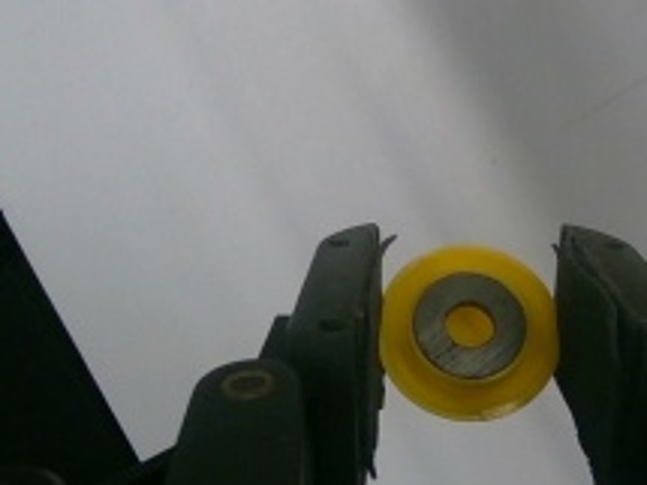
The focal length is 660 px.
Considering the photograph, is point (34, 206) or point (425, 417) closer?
point (425, 417)

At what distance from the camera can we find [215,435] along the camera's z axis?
0.212ft

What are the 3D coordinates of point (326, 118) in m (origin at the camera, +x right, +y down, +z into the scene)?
(0.002, -0.050, 0.271)

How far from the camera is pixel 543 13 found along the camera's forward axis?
0.867ft

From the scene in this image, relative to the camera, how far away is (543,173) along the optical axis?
0.258m

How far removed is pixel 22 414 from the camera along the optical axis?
1.104ft

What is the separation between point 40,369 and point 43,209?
0.100 m

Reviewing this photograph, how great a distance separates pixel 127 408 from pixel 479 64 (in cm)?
19.8

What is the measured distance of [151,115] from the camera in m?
0.279

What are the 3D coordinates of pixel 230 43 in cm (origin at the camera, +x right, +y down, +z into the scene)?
(-3.7, -8.1, 27.8)

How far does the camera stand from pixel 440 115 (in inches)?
10.46

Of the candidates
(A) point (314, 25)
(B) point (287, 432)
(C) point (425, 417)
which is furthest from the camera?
(A) point (314, 25)

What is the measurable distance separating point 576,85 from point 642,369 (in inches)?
8.62

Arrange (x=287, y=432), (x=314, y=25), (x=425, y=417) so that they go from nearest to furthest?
1. (x=287, y=432)
2. (x=425, y=417)
3. (x=314, y=25)

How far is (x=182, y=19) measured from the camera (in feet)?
0.924

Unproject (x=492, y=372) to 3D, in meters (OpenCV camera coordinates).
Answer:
(0.023, 0.017, 0.085)

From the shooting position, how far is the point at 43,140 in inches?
11.15

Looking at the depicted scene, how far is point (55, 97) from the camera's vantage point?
28.5 cm

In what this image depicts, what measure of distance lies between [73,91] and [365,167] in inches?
4.82

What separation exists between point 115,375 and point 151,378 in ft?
0.047

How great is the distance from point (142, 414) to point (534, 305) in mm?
215

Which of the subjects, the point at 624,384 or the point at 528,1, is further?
the point at 528,1
